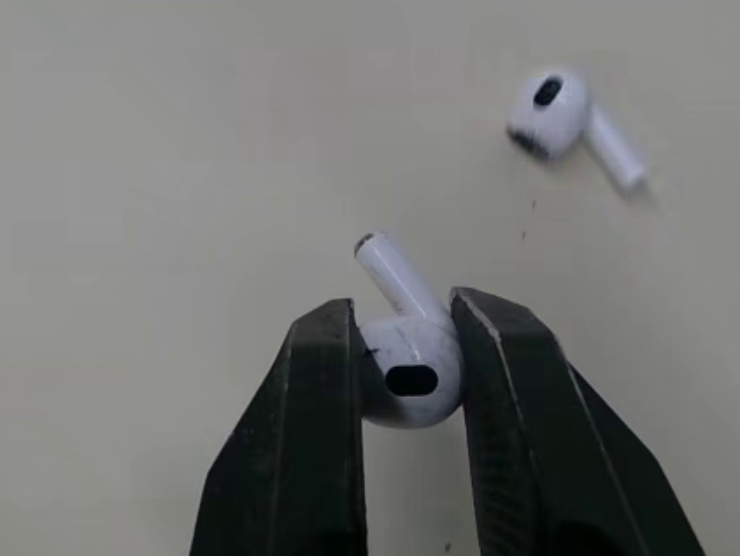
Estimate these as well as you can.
### Tell me: the held white earbud or point (602,158), which is nearer the camera?
held white earbud

### Point to a loose white earbud, then give the depth in inches.
(560,120), 5.2 in

### From this vantage point, how far off is point (558,553)? I need it in inches.
2.4

### What's the depth to point (241,546)? I need it in inches.
2.4

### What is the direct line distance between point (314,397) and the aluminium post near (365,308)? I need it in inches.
aluminium post not visible

